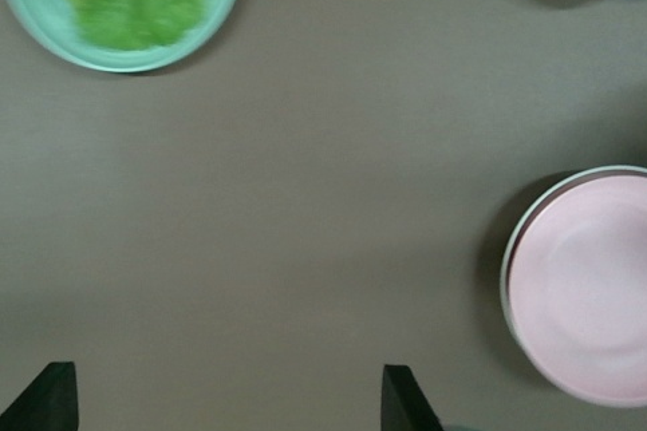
Left or right: which way must the jaws travel to line up with the pink plate seen at column 595, row 271? Tell me briefly. -> Right, judging by the image.
Teleop check — nudging the hand 13 cm forward, would it still be short of the pink plate seen at column 595, row 271? (yes/no) -> Yes
